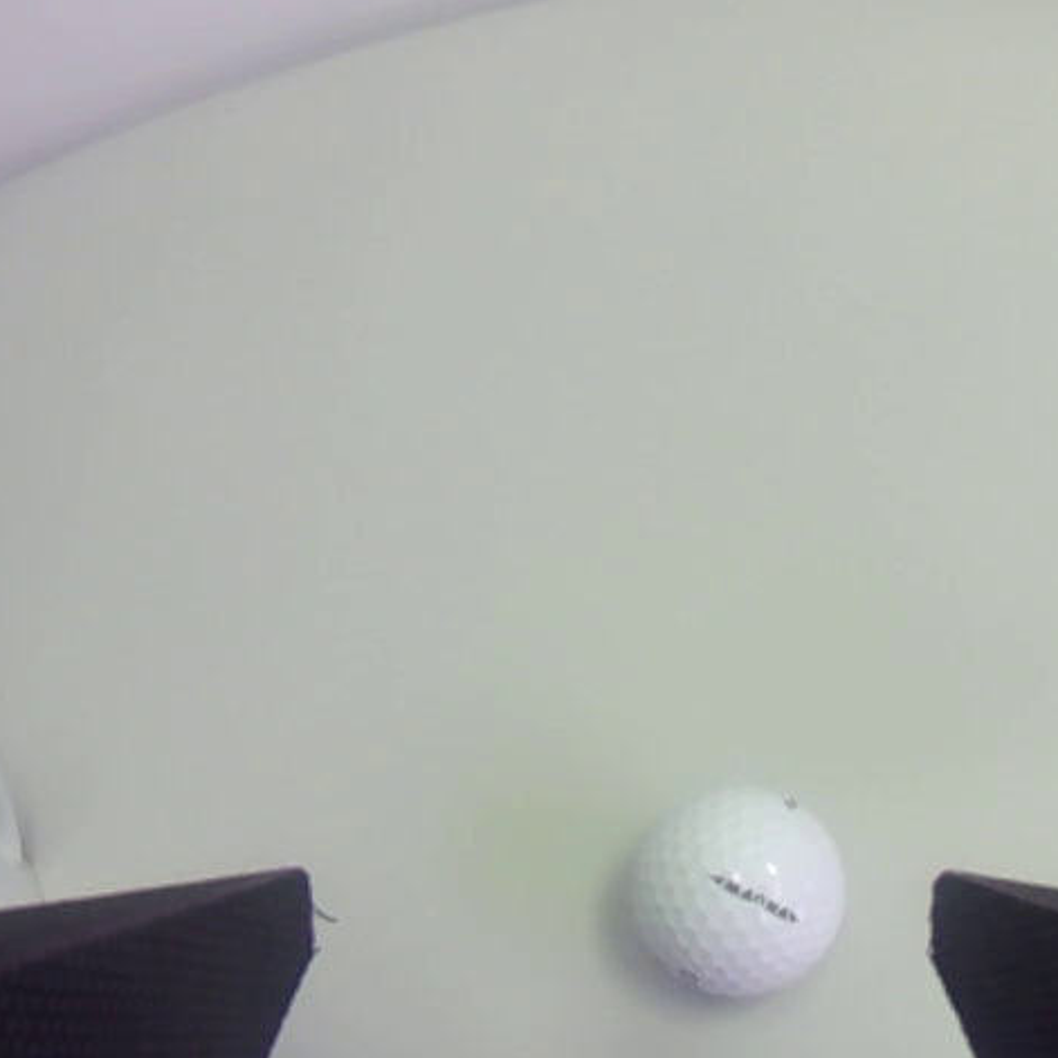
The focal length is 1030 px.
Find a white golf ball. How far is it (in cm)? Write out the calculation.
Pixel: (737, 865)
Opposite edges: (651, 832), (825, 948)
Size in the image = √((825 − 651)² + (948 − 832)²) = 209 px
Physical size ≈ 4.1 cm
Distance from the camera = focal length × physical size ÷ size in the image = 1030 × 4.1 ÷ 209 = 20.2 cm
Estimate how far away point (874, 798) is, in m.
0.233
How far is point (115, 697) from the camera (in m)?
0.289
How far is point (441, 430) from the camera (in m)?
0.314
